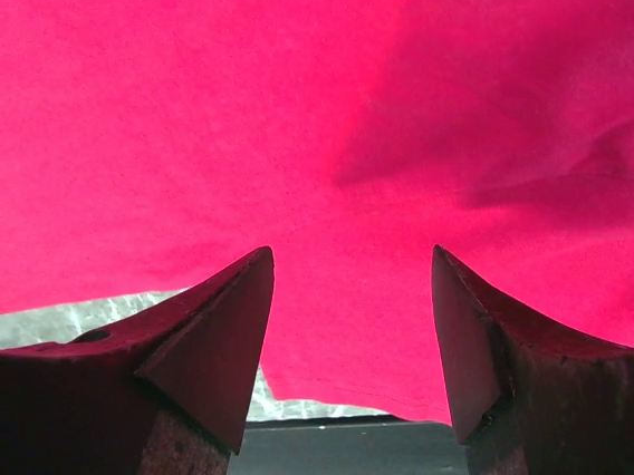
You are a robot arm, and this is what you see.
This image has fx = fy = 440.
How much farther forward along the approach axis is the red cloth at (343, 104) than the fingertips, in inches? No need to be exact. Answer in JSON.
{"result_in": 2}
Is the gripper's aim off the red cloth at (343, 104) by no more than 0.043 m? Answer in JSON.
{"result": true}
